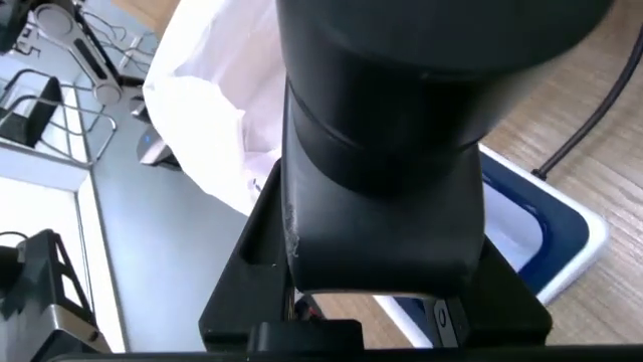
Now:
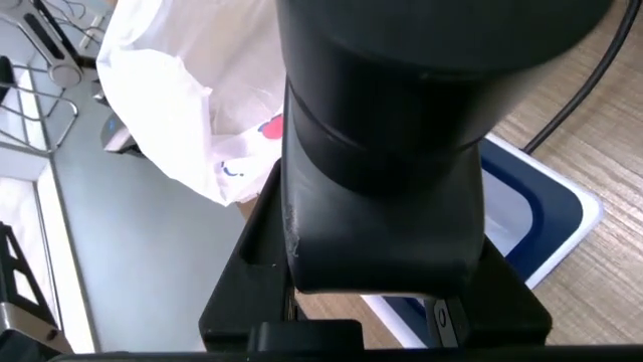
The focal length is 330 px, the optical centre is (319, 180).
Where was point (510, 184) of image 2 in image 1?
[521, 204]
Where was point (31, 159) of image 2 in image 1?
[73, 171]
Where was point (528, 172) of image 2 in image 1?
[537, 193]
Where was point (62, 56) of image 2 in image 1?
[105, 76]
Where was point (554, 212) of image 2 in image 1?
[561, 231]
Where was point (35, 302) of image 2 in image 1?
[80, 305]
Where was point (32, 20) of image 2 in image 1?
[81, 44]
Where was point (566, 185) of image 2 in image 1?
[572, 206]
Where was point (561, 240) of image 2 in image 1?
[568, 258]
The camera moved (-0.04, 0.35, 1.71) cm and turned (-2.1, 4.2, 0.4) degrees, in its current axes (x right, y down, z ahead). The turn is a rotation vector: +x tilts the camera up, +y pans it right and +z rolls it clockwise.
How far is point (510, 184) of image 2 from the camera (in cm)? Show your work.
In image 1: (521, 204)
Lens distortion: small
With the camera's turn undone = (521, 204) rotated by (2.1, -4.2, -0.4) degrees = (489, 190)
Shift in x = 489 − 510 = -21 px
Pixels from centre = 489 − 319 = 170 px
Depth = (focal length × move right − pixels from centre × move ahead) ÷ shift = (330 × (-0.04) − 170 × 1.71) ÷ (-21) = (-13.2 − 290.7) ÷ (-21) = -303.9 ÷ (-21) = 14.5 cm
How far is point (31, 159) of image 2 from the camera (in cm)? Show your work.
In image 1: (73, 171)
Lens distortion: small
With the camera's turn undone = (73, 171) rotated by (2.1, -4.2, -0.4) degrees = (33, 160)
Shift in x = 33 − 31 = 2 px, too small to triangulate
Estimated depth ≈ 233.7 cm
